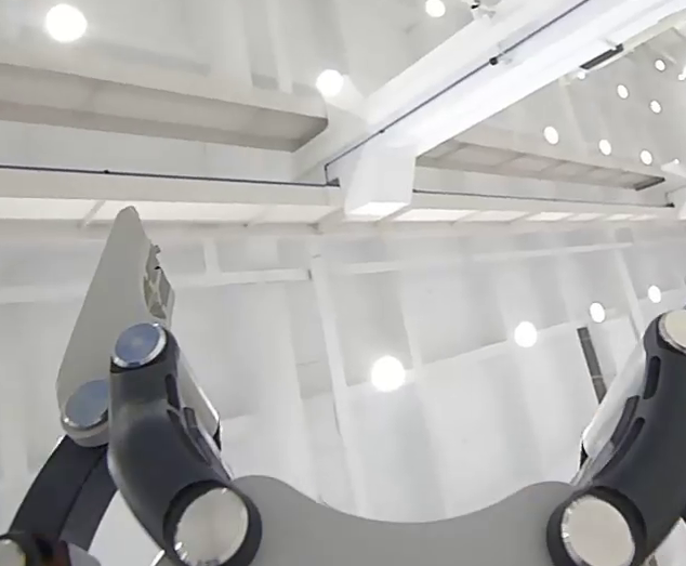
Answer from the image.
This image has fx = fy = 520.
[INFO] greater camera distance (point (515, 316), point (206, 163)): point (515, 316)
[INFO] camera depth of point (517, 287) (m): 4.98
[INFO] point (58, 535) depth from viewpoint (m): 0.09
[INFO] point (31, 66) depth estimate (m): 3.11
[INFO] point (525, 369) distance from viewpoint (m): 4.76
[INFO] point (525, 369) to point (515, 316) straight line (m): 0.48
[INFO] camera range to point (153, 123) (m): 3.72
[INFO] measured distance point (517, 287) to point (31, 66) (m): 4.15
